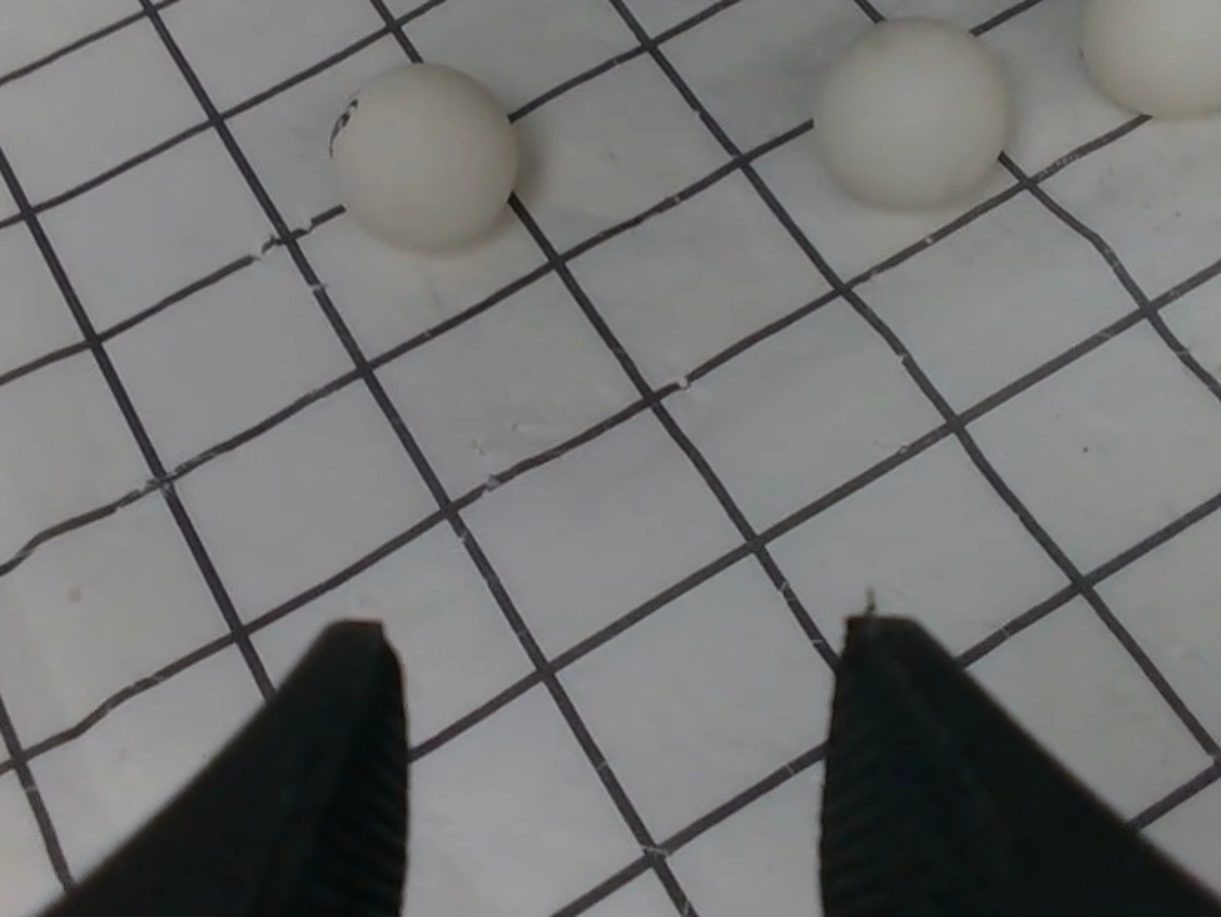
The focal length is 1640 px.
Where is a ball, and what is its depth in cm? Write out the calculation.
Position in the image: (420, 144)
Edge pixels: (358, 93), (492, 227)
Span in the image = √((492 − 358)² + (227 − 93)²) = 190 px
Real span ≈ 4.0 cm
Distance = focal length × real span / span in the image = 1640 × 4.0 / 190 = 34.5 cm
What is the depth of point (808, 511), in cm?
32.7
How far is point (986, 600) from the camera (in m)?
0.315
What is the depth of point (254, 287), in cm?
36.3
